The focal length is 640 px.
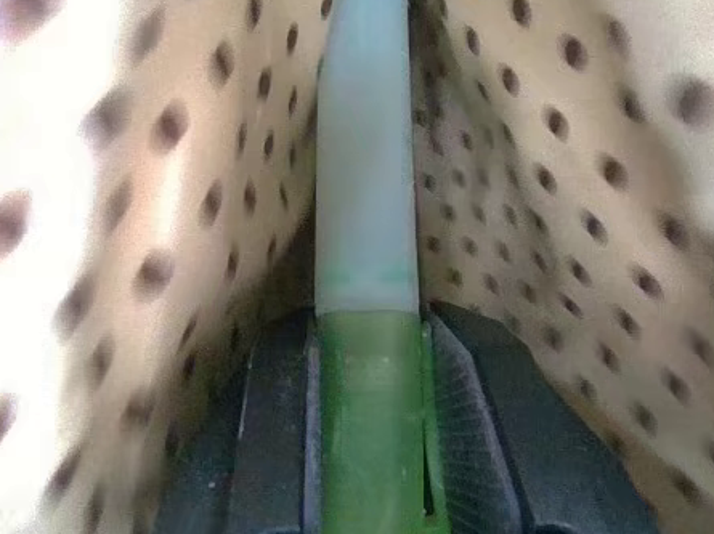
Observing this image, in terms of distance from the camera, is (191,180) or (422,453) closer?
(191,180)

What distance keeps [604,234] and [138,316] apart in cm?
5.8

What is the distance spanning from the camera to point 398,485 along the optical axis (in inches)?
3.45

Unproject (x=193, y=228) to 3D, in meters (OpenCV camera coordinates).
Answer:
(-0.018, -0.004, 0.068)

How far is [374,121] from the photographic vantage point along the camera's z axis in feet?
0.30

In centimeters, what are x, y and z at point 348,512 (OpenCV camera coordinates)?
(-0.1, 3.4, 8.7)

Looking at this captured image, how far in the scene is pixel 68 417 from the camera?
2.37 inches

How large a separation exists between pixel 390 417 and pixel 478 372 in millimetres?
20

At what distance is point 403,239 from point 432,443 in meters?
0.03

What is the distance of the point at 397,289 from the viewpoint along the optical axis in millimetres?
91

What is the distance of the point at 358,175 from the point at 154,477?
0.158ft

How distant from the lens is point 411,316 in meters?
0.09

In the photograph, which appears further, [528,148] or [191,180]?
[528,148]

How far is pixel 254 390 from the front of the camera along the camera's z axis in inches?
2.65

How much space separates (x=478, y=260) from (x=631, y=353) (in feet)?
0.13

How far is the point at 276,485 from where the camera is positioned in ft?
0.20

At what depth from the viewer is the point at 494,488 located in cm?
6.5

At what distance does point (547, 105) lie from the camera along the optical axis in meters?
0.08

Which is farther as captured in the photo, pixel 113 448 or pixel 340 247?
pixel 340 247

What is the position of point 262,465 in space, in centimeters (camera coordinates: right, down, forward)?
(-0.9, 2.0, 6.2)

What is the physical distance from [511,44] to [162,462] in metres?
0.07
